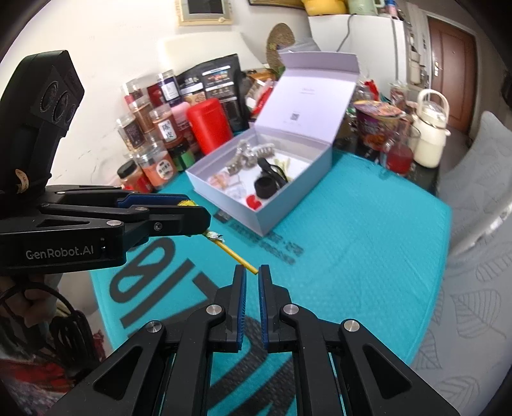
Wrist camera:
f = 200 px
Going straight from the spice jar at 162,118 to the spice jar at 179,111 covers 79 mm.
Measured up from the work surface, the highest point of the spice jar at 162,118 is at 185 mm.
